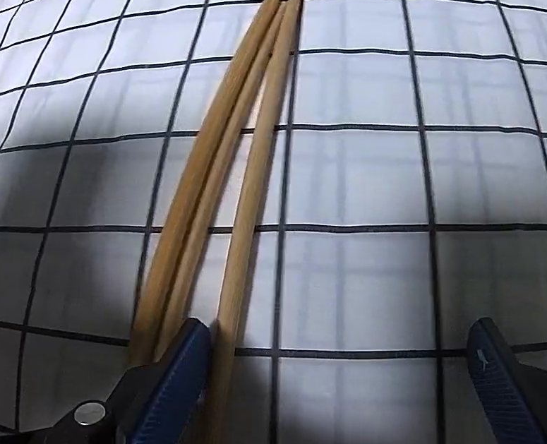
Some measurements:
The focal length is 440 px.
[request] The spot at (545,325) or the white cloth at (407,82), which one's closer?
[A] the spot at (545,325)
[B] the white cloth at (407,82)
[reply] [A] the spot at (545,325)
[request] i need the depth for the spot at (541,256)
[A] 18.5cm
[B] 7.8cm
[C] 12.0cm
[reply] [C] 12.0cm
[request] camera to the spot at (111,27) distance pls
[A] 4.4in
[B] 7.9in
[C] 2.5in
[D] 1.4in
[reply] [B] 7.9in
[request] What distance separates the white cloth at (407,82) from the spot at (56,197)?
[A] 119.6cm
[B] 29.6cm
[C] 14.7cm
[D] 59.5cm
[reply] [C] 14.7cm
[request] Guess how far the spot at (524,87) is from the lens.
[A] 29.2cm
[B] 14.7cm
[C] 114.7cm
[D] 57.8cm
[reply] [B] 14.7cm
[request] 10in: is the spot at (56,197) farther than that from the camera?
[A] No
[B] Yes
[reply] [A] No
